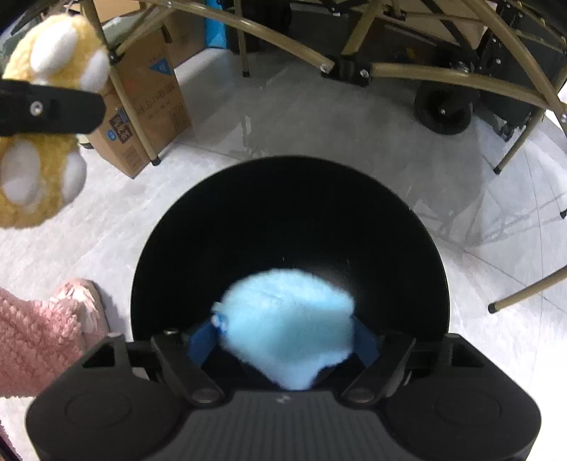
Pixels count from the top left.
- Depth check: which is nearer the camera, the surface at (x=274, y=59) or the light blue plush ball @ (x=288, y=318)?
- The light blue plush ball @ (x=288, y=318).
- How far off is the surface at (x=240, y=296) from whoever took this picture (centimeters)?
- 13 centimeters.
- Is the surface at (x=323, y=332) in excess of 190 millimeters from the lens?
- No.
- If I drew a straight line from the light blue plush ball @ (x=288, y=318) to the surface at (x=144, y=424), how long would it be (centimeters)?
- 9 centimeters.
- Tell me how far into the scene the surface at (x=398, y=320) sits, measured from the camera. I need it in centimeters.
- 22 centimeters.
